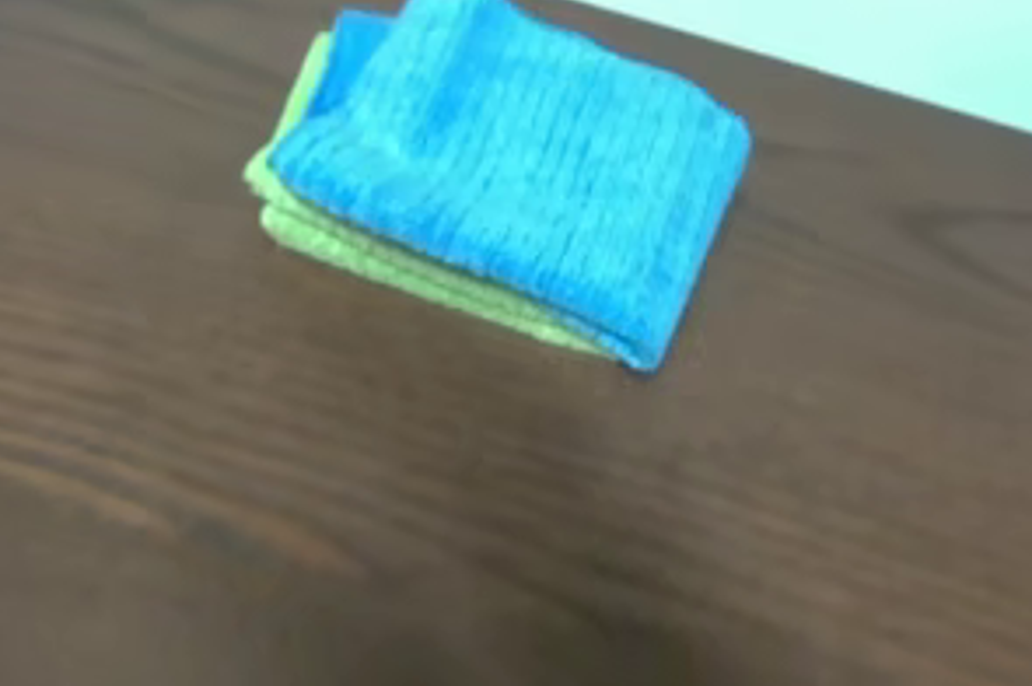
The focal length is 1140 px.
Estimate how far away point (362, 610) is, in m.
0.356
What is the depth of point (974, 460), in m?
0.461
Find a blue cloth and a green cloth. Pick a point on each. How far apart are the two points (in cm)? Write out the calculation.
Blue cloth: pixel (505, 148), depth ≈ 42.5 cm
Green cloth: pixel (320, 236), depth ≈ 42.7 cm
Difference across the image ≈ 7.7 cm
Depth difference = 42.7 − 42.5 = 0.2 cm
Distance = √(difference across the image² + depth difference²) = √(7.7² + 0.2²) = 7.7 cm
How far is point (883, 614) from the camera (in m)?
0.404
